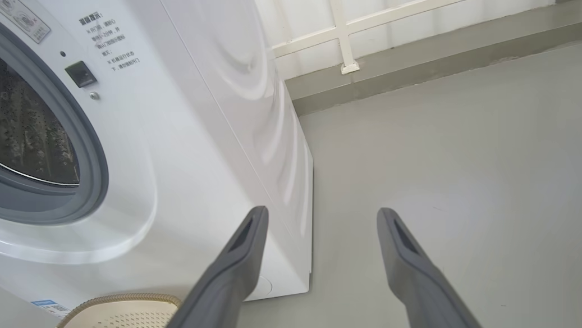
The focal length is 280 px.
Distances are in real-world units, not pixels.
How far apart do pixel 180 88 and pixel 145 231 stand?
23.7 centimetres

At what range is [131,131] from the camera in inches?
12.40

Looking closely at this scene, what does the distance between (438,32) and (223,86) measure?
110.7cm

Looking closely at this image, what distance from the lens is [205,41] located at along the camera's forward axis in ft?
1.071

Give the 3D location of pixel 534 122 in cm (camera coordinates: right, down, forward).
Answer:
(59.7, -10.4, 63.0)

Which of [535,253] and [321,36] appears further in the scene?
[321,36]

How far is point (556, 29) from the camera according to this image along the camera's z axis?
2.703 ft

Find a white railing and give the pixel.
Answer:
(342, 24)

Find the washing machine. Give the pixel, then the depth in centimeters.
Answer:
[207, 137], 30.3 centimeters

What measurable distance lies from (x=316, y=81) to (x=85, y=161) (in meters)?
0.901

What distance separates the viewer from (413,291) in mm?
76

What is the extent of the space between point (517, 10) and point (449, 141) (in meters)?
0.796

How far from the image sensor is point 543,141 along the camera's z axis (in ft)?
1.890

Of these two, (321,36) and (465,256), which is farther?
(321,36)

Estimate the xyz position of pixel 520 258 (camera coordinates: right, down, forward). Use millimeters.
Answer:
(374, 153, 415)

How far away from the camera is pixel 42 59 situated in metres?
0.281

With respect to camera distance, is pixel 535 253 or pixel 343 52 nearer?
pixel 535 253

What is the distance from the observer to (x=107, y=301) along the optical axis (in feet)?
1.659

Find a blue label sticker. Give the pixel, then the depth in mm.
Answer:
(47,305), 584 mm

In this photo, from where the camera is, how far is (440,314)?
2.57 inches
